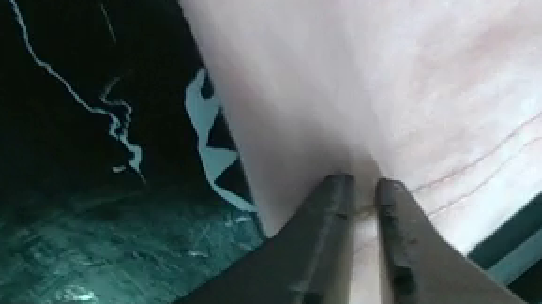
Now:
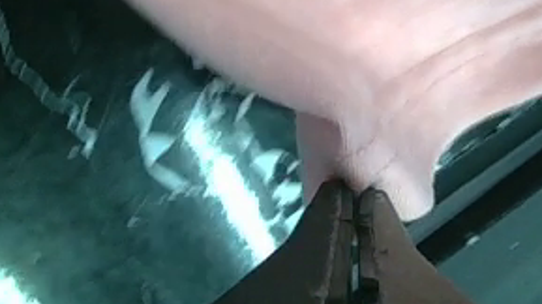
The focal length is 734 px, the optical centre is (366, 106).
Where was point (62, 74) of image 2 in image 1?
[99, 76]
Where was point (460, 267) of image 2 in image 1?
out of view
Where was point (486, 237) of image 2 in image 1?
out of view
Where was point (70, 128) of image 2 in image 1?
[113, 134]
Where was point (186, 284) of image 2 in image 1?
out of view
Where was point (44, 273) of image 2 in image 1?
out of view
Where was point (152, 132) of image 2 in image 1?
[210, 147]
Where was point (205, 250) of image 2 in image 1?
hidden
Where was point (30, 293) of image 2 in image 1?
out of view
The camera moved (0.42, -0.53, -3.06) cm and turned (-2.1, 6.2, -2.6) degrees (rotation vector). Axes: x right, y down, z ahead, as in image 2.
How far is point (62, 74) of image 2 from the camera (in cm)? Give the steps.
In image 1: (99, 76)
Lens distortion: small
Corrected for the turn = (99, 76) rotated by (2.1, -6.2, 2.6) degrees = (7, 32)
Shift in x = 7 − 62 = -55 px
Pixels from centre = 7 − 366 = -359 px
Depth = (focal length × move right − pixels from centre × move ahead) ÷ shift = (734 × 0.42 − (-359) × (-3.06)) ÷ (-55) = (308.28 − 1098.54) ÷ (-55) = -790.26 ÷ (-55) = 14.4 cm
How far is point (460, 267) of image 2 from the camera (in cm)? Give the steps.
In image 1: out of view, so can't triangulate
Estimated depth ≈ 26.5 cm
